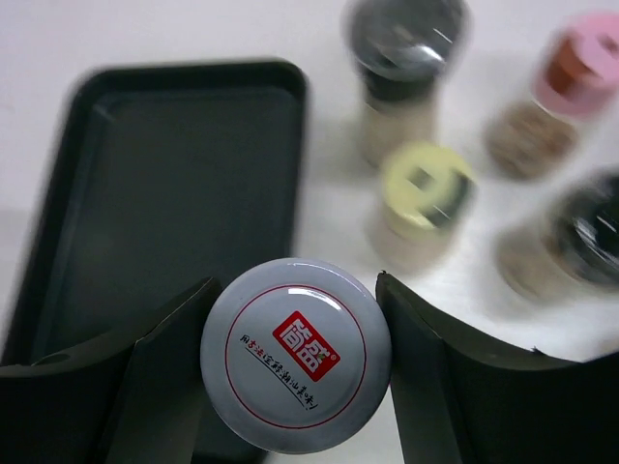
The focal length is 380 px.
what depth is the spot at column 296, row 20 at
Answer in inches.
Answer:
14.6 inches
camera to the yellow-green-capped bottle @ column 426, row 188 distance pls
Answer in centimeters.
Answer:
19.7 centimeters
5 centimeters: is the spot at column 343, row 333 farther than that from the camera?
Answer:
yes
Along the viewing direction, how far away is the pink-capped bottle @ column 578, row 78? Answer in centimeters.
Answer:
19.9 centimeters
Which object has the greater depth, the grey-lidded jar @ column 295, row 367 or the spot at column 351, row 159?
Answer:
the spot at column 351, row 159
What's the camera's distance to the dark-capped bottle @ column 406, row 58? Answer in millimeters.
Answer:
191 millimeters
